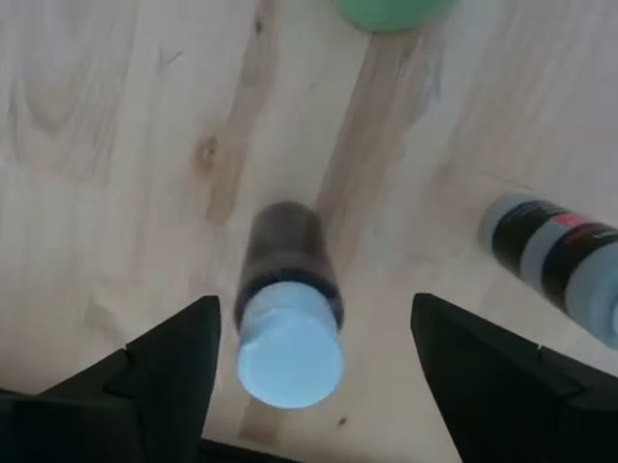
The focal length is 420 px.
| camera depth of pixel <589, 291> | 13 centimetres |
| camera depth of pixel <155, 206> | 18 centimetres |
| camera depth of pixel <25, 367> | 21 centimetres |
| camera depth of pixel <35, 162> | 17 centimetres |
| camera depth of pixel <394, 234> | 20 centimetres |
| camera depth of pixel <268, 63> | 17 centimetres |
